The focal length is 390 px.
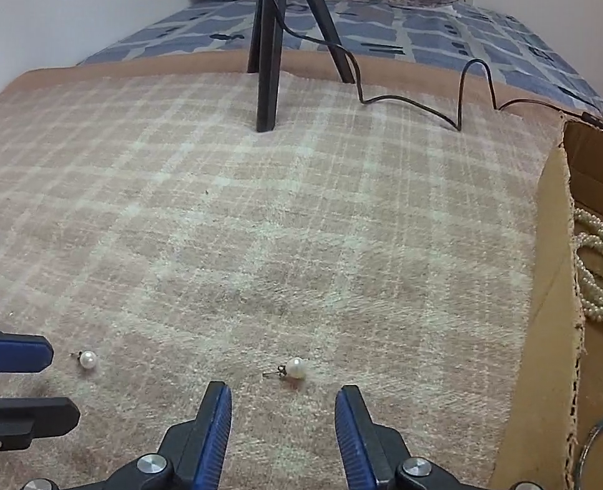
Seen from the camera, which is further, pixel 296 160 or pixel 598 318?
pixel 296 160

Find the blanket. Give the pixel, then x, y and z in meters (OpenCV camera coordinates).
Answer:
(211,206), at (-0.055, -0.024, 0.233)

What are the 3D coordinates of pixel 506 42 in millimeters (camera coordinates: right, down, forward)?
(478, -484, 715)

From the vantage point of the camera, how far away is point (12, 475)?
0.367 ft

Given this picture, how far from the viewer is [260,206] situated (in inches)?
9.14

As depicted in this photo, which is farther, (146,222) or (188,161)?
(188,161)

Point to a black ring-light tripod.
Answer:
[271,20]

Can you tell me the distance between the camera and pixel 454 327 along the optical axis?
0.170 metres

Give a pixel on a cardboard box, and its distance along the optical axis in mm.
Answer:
(553, 294), 135 mm

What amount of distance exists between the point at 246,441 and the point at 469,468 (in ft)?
0.297

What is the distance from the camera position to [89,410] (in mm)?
139

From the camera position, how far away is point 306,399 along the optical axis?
146 millimetres

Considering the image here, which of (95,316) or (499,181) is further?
(499,181)

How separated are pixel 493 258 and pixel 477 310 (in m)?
0.042

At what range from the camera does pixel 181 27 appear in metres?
0.719

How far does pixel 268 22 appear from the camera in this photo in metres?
0.287

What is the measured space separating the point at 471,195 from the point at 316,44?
1.365 feet

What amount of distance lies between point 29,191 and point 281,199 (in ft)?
0.698

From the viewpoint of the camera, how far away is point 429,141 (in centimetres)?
29.4

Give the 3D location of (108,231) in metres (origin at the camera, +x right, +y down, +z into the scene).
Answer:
(-0.120, -0.011, 0.220)
